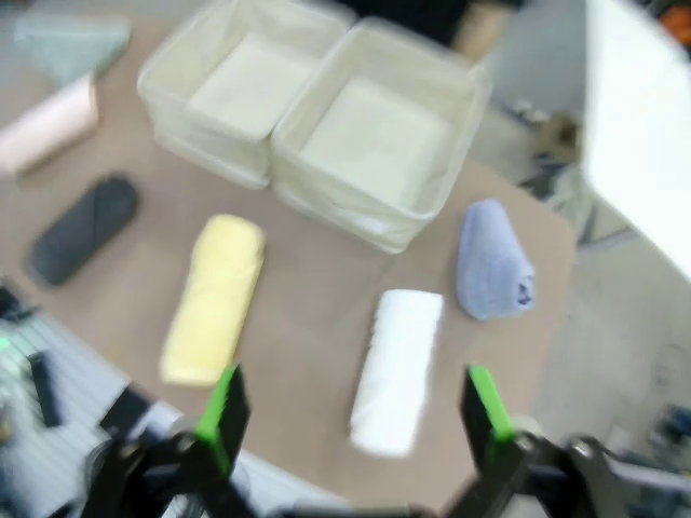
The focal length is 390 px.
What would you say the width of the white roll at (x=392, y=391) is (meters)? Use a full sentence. The physical width of the white roll at (x=392, y=391) comes out to 0.083 m.
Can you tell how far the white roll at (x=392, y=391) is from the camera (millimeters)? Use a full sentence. In camera coordinates, the white roll at (x=392, y=391) has a depth of 474 mm.
